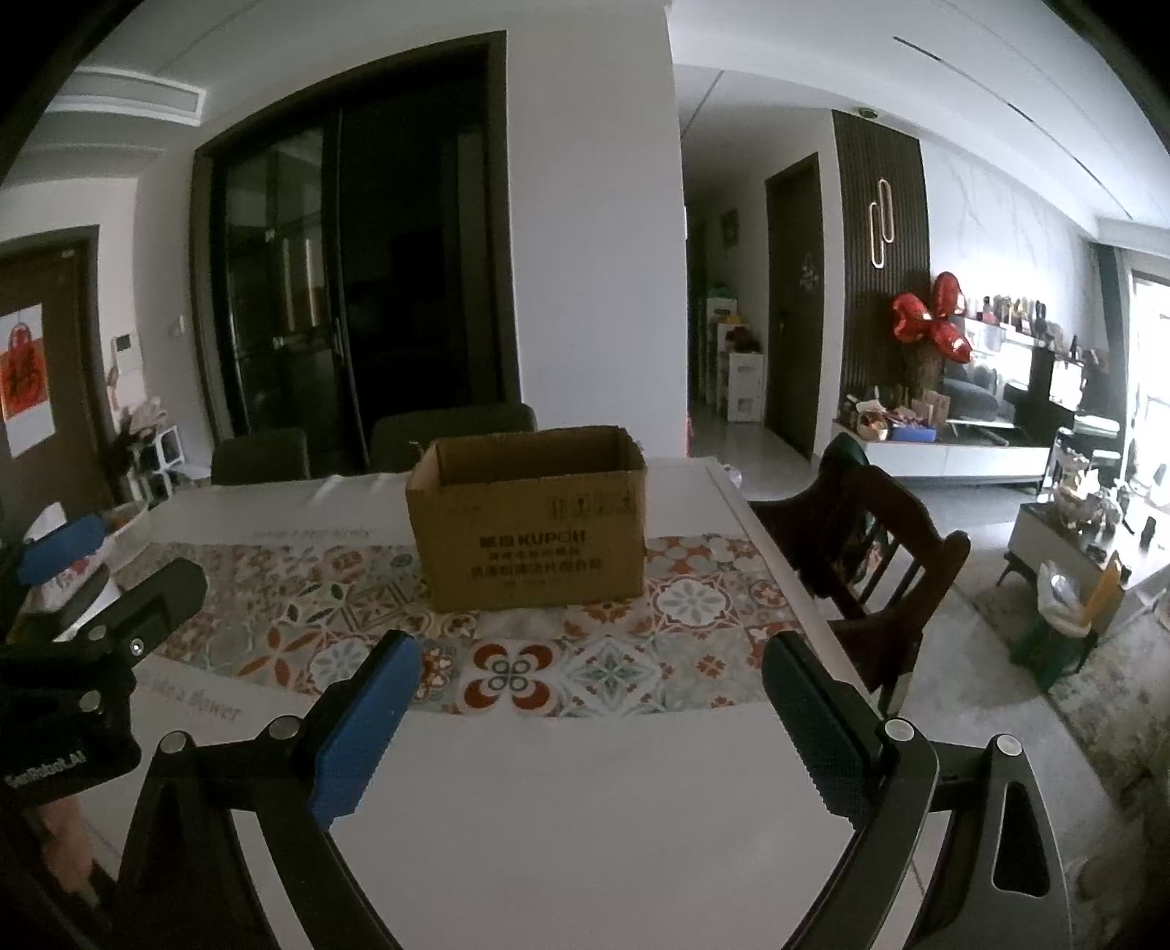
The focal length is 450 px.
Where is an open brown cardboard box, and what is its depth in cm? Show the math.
Location: (527, 519)
Edges: (411, 529), (646, 511)
Span in the image = √((646 − 411)² + (529 − 511)²) = 236 px
Physical span ≈ 22.7 cm
Distance from the camera = focal length × physical span ÷ span in the image = 450 × 22.7 ÷ 236 = 43.3 cm
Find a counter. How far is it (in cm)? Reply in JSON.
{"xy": [586, 841], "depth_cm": 23.5}
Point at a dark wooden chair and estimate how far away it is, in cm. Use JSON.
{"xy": [878, 541], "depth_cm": 64.6}
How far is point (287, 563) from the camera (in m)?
0.558
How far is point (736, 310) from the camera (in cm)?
379.7
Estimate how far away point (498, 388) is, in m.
1.628
